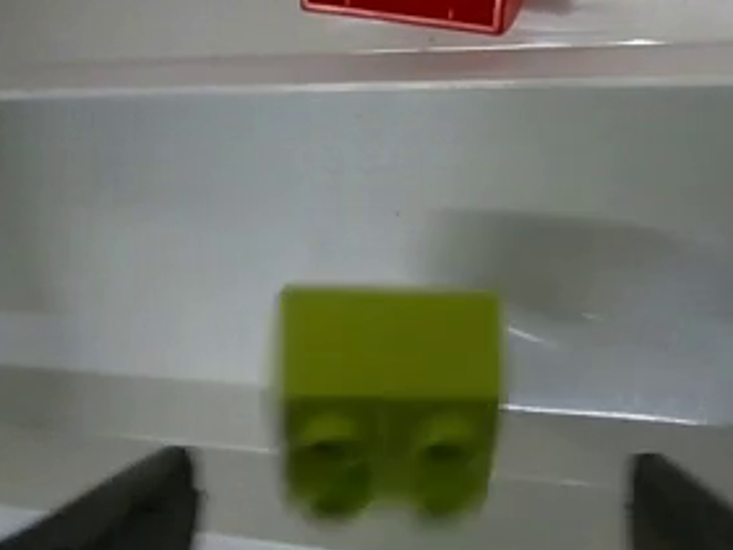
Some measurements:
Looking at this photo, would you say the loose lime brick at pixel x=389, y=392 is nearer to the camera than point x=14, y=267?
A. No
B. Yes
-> B. Yes
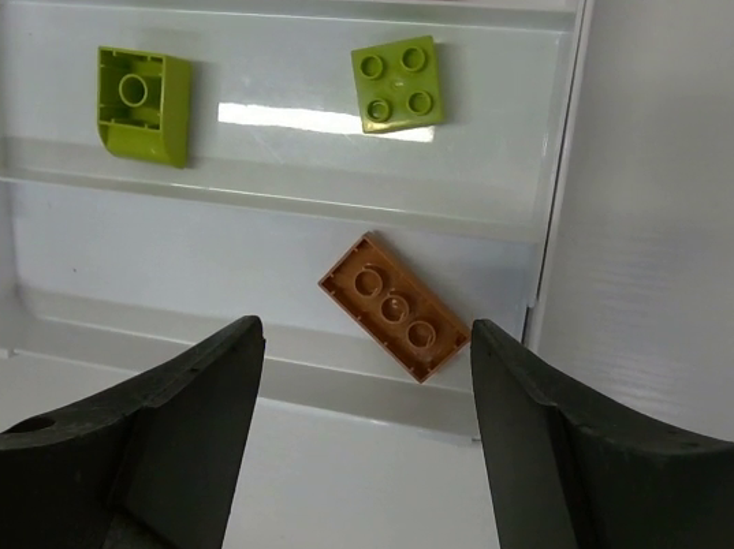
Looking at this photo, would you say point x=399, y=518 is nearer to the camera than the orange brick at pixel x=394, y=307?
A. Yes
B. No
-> B. No
